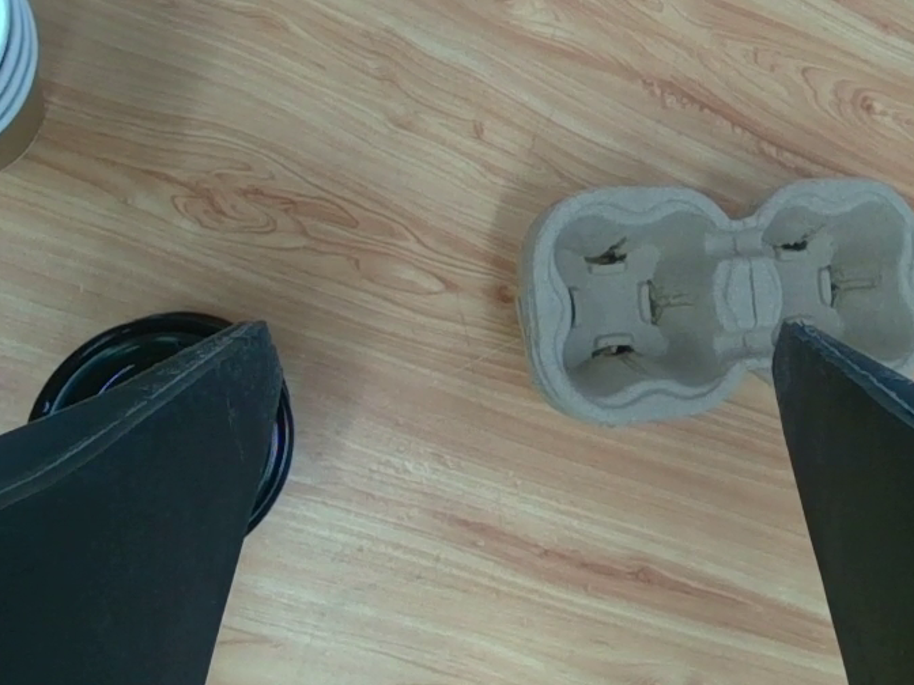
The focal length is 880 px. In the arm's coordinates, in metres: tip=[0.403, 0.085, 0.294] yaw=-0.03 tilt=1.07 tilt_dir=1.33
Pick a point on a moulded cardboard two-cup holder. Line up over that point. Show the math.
Moulded cardboard two-cup holder: at (667, 286)
Where the gripper would land: (327, 364)
Gap right in the image ≈ 0.159 m
Gap up in the image ≈ 0.037 m
Image right, in the arm's axes = (cos(yaw), sin(yaw)) = (cos(-0.03), sin(-0.03)) = (1.000, -0.030)
Image up, in the arm's axes = (-sin(yaw), cos(yaw)) = (0.030, 1.000)
Move = gap right × image right + gap up × image up = 0.159 × (1.000, -0.030) + 0.037 × (0.030, 1.000) = (0.160, 0.032) m
Target = tip + move = (0.403, 0.085) + (0.160, 0.032) = (0.563, 0.117) m
Length of the move = √(0.160² + 0.032²) = 0.163 m
Lined up to begin with (within 0.02 m)? 0.163 ≥ 0.02, so no
